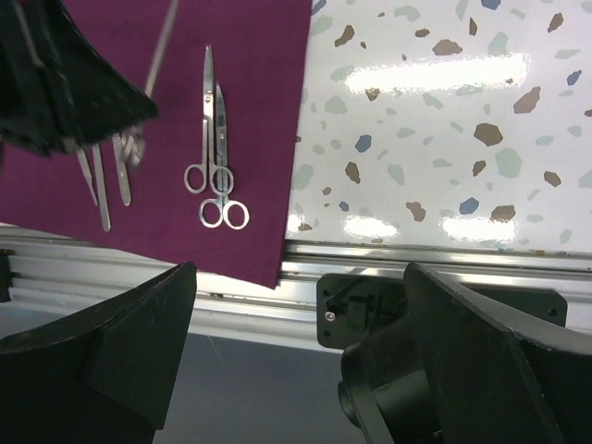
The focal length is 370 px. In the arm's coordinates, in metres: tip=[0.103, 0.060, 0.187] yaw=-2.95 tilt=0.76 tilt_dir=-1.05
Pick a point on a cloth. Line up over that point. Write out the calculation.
Cloth: pixel (257, 37)
Where the gripper would land: (363, 215)
Gap right in the image ≈ -0.094 m
Gap up in the image ≈ 0.155 m
Image right, in the arm's axes = (cos(yaw), sin(yaw)) = (cos(-2.95), sin(-2.95)) = (-0.982, -0.190)
Image up, in the arm's axes = (-sin(yaw), cos(yaw)) = (0.190, -0.982)
Move = gap right × image right + gap up × image up = -0.094 × (-0.982, -0.190) + 0.155 × (0.190, -0.982) = (0.122, -0.134) m
Target = tip + move = (0.103, 0.060) + (0.122, -0.134) = (0.225, -0.074) m
Length of the move = √(0.122² + (-0.134)²) = 0.181 m
Lined up before the move (within 0.02 m)? 0.181 ≥ 0.02, so no
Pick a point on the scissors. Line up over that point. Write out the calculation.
Scissors: pixel (213, 166)
Where the gripper would land: (363, 215)
Gap right in the image ≈ -0.143 m
Gap up in the image ≈ 0.043 m
Image right, in the arm's axes = (cos(yaw), sin(yaw)) = (cos(-2.95), sin(-2.95)) = (-0.982, -0.190)
Image up, in the arm's axes = (-sin(yaw), cos(yaw)) = (0.190, -0.982)
Move = gap right × image right + gap up × image up = -0.143 × (-0.982, -0.190) + 0.043 × (0.190, -0.982) = (0.149, -0.015) m
Target = tip + move = (0.103, 0.060) + (0.149, -0.015) = (0.252, 0.045) m
Length of the move = √(0.149² + (-0.015)²) = 0.150 m
Lined up before the move (within 0.02 m)? 0.150 ≥ 0.02, so no
